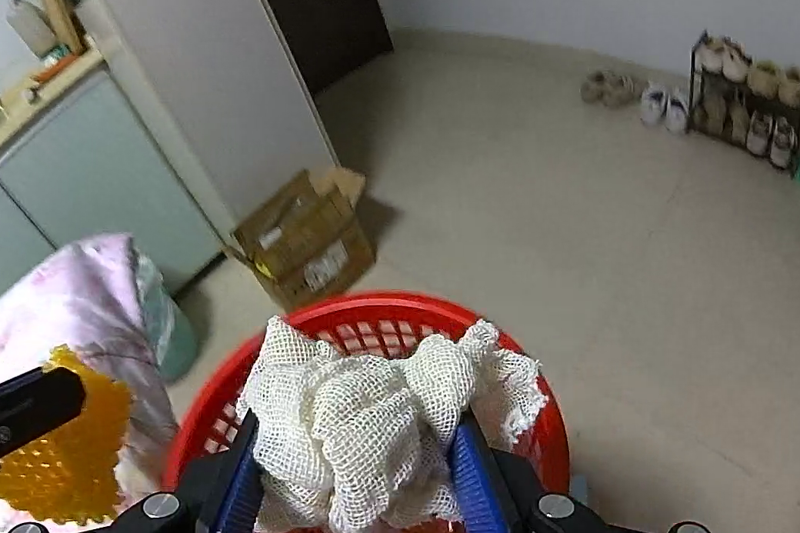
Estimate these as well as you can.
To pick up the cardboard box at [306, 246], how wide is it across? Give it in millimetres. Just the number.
304
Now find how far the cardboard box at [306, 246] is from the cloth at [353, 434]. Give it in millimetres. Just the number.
998
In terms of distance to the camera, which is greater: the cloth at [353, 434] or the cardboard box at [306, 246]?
cardboard box
